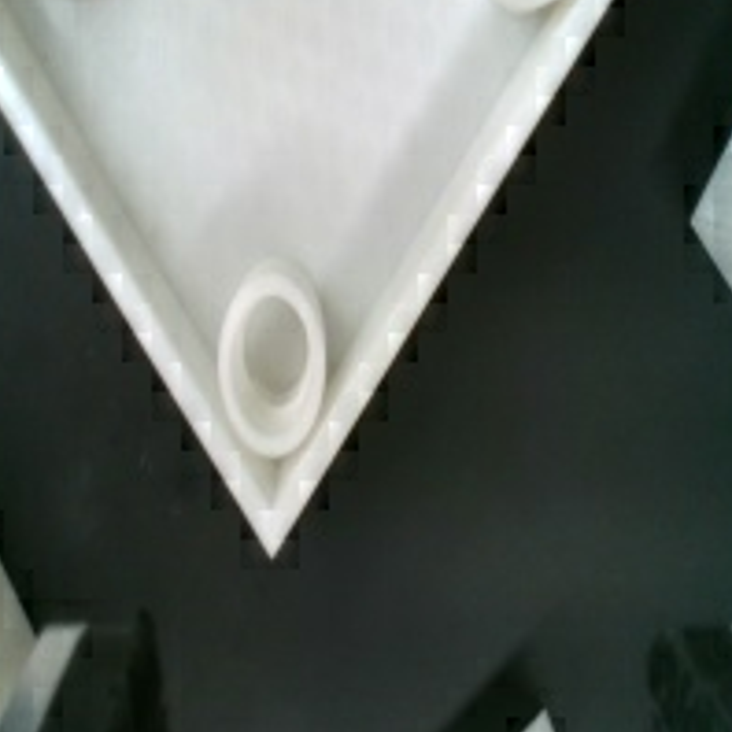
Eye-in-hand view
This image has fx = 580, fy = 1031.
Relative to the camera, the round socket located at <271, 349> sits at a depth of 206 millimetres.
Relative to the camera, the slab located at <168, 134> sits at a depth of 197 millimetres.
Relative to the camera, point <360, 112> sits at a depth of 200 millimetres.
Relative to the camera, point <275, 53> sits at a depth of 196 millimetres.
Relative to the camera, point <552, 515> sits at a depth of 226 millimetres.
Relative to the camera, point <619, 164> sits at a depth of 210 millimetres.
